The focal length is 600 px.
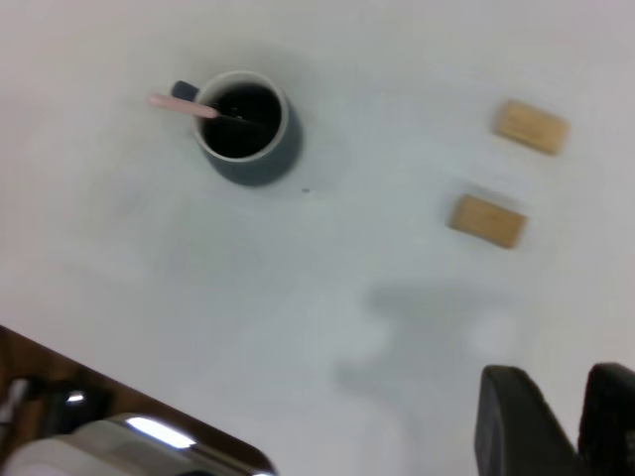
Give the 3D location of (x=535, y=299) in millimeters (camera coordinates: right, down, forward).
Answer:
(209, 54, 570)

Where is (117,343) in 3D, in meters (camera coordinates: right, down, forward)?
(-0.189, 0.098, 0.589)

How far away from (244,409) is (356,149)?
0.274 m

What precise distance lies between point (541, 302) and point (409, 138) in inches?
7.89

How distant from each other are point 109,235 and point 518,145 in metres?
0.410

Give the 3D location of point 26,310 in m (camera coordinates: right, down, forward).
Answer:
(-0.281, 0.067, 0.598)

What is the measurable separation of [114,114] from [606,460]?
58.6 cm

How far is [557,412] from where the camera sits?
55.8cm

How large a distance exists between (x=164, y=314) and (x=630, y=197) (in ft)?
1.504

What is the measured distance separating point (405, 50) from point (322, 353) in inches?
12.20

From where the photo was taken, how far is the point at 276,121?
0.561 m

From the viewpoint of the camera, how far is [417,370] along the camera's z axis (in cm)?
57.0

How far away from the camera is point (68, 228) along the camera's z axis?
60.6cm

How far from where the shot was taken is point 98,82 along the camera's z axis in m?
0.621

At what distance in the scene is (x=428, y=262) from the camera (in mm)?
580

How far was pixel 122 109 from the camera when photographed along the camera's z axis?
616mm

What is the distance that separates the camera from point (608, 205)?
1.886 ft

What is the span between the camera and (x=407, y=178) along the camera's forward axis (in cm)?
58.9
